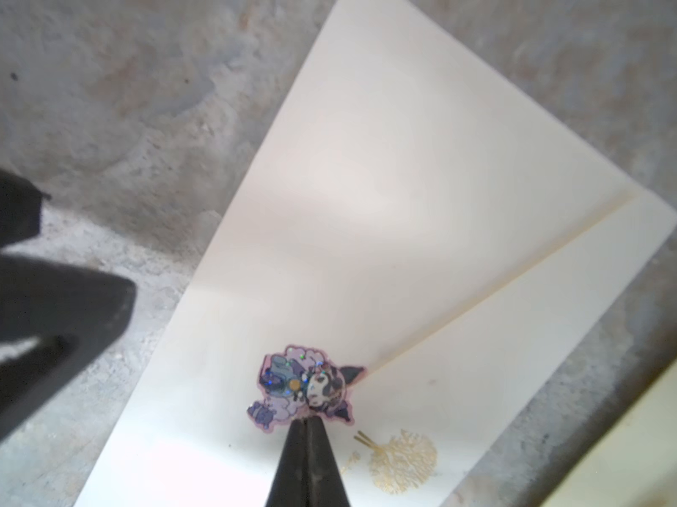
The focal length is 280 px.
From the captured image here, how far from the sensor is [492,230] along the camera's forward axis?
0.092 m

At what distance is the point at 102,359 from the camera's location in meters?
0.084

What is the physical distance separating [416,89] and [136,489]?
6.06 inches

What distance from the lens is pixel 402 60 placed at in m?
0.084

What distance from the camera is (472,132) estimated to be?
0.290ft

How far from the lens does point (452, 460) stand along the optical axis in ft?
0.328

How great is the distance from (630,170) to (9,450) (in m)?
0.220

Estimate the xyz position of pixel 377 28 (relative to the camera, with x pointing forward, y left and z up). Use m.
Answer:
(0.083, -0.009, 0.056)

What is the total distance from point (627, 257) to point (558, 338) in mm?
29

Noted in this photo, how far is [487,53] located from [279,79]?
0.185 ft

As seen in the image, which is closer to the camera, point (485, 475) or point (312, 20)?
point (312, 20)

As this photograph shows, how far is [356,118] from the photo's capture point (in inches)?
3.32

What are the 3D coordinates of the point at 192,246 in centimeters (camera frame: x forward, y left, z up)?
(8.3, 4.6, 0.2)

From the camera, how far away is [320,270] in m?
0.088

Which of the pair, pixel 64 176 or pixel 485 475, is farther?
pixel 485 475

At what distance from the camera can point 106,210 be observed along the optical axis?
0.079 m

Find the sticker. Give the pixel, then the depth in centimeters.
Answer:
(306, 389), 9.1 centimeters
